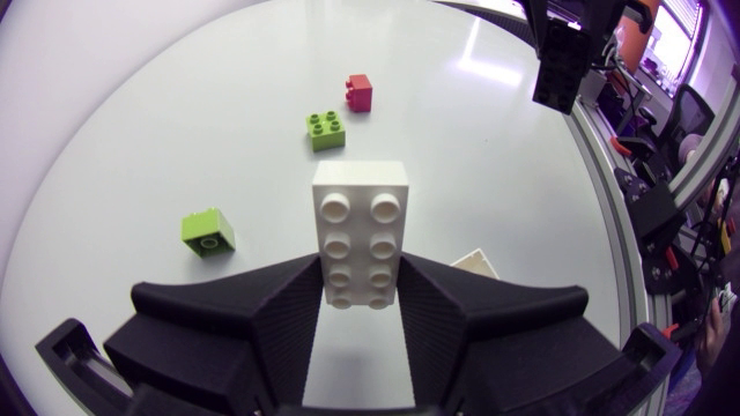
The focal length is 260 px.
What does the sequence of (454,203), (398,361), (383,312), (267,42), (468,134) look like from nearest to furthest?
(398,361)
(383,312)
(454,203)
(468,134)
(267,42)

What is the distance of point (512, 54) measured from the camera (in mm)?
461

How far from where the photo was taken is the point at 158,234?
18.1 centimetres

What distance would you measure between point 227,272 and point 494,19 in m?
1.265

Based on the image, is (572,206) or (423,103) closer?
(572,206)

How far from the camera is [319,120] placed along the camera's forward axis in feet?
0.793

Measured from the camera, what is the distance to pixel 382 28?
472 millimetres

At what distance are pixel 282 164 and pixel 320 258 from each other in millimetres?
150

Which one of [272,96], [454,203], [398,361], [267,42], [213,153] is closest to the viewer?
[398,361]

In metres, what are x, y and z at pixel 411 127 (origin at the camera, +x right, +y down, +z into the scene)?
(0.057, -0.064, 0.270)

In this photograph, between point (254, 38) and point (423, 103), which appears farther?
point (254, 38)

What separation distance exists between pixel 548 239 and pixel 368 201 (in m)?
0.201

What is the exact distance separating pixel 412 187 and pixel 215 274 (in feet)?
0.570

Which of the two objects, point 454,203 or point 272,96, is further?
point 272,96

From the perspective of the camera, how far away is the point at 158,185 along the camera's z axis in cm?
21.2

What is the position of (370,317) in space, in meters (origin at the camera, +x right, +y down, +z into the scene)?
(0.008, 0.084, 0.156)

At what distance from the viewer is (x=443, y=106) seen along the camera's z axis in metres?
0.298

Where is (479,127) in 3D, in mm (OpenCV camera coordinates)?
(142, -70, 278)

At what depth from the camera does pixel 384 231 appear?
99mm

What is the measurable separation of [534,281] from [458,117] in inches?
7.90

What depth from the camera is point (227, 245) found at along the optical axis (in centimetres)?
17.7

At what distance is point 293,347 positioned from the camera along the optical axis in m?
0.062

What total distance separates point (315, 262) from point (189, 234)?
115mm
